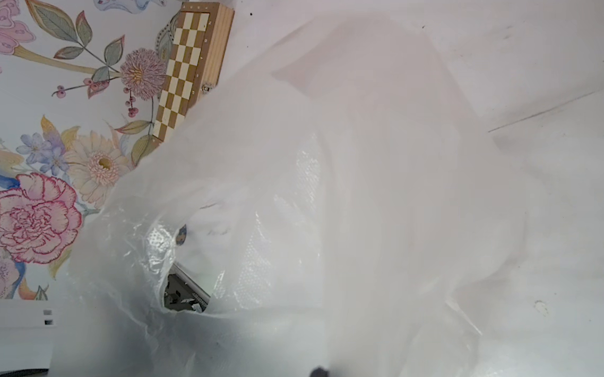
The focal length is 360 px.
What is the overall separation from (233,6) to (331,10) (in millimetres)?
214

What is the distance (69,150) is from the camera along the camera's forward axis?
2.231 ft

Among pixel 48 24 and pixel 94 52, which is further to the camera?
pixel 94 52

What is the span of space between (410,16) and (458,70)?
0.077 meters

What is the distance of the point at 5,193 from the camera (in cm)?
63.4

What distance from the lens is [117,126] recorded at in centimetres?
72.1

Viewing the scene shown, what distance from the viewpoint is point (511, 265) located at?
0.263 m

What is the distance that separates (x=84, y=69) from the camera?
0.664 metres

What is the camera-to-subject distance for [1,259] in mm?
651

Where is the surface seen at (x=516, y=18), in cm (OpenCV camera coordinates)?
(17.5, -12.8, 27.5)

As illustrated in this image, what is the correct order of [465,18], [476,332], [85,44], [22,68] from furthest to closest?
[85,44] > [22,68] > [465,18] > [476,332]

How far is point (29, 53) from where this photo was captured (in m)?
0.611

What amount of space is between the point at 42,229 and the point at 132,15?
40.3 centimetres

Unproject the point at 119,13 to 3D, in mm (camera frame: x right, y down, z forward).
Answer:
(-330, -299, 680)

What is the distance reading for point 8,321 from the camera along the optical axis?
0.358 meters

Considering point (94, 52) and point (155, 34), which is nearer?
point (94, 52)

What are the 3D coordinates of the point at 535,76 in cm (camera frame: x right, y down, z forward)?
(18.2, -8.1, 26.2)

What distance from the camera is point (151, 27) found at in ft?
2.365

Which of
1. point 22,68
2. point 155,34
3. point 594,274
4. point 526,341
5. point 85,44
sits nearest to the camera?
point 594,274

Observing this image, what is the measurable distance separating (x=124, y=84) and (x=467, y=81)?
0.642 m

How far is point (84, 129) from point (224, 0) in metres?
0.343

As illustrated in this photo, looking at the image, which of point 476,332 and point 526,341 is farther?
point 476,332

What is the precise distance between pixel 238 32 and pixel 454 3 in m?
0.337
